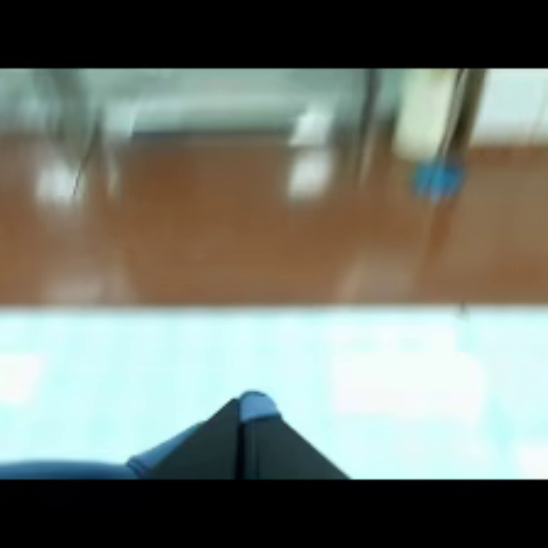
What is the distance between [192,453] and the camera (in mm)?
145

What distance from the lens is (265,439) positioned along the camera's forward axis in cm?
15.7

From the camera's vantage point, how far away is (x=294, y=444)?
15.5cm
